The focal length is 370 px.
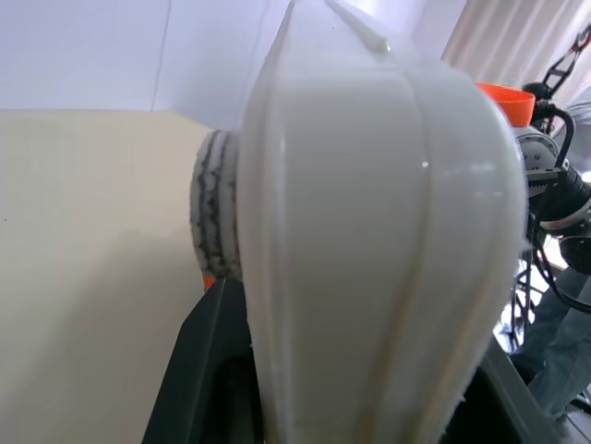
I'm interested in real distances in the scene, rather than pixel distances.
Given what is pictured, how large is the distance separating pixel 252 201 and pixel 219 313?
0.024 metres

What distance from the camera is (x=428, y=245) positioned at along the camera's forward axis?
60 mm

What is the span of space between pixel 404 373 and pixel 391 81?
0.169ft

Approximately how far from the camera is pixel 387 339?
0.203 ft

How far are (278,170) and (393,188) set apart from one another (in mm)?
19

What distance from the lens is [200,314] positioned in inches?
2.76

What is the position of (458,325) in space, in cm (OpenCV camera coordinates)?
(2.8, 1.7, 6.1)

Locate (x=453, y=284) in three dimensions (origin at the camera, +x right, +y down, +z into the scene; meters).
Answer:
(0.026, 0.010, 0.060)

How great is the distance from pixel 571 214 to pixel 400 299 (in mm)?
345

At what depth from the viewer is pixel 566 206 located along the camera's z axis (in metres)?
0.316

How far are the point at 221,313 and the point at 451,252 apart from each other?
42 mm

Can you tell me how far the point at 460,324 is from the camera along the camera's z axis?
0.201 feet

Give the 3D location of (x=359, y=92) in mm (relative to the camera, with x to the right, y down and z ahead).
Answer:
(11, -23, 63)

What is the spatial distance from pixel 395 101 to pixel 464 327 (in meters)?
0.040

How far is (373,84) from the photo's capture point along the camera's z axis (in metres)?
0.064

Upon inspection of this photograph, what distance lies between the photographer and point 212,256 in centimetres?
6.3

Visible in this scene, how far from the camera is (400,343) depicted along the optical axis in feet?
0.203

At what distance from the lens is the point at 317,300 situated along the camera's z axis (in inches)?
2.37
